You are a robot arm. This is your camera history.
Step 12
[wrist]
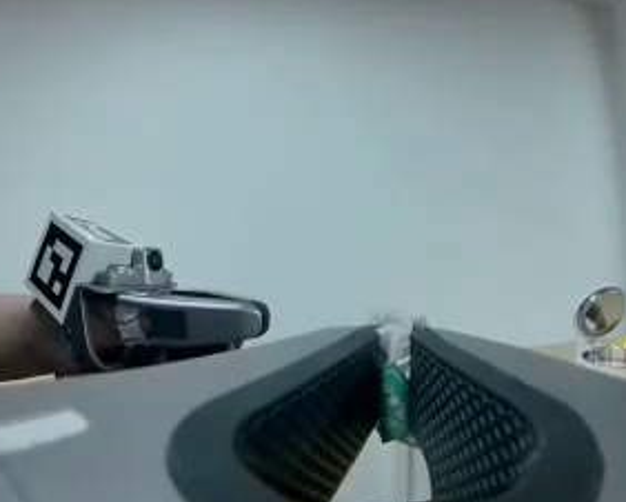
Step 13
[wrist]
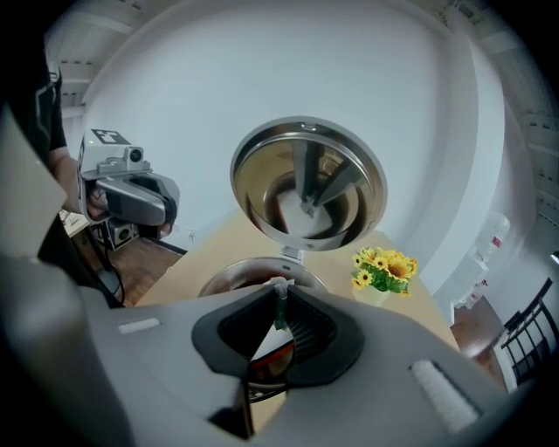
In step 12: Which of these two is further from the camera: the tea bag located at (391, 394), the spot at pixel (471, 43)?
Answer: The spot at pixel (471, 43) sits farther back.
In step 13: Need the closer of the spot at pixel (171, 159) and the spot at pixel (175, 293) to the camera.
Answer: The nearer one is the spot at pixel (175, 293).
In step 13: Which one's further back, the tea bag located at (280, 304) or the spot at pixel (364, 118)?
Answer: My answer is the spot at pixel (364, 118).
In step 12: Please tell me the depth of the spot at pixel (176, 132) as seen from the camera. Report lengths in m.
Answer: About 1.35 metres from the camera.
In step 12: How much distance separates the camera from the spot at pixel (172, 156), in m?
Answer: Around 1.36 metres.
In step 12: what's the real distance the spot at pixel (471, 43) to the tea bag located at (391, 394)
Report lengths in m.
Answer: That's roughly 1.66 metres.
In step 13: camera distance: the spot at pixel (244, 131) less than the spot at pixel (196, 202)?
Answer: yes
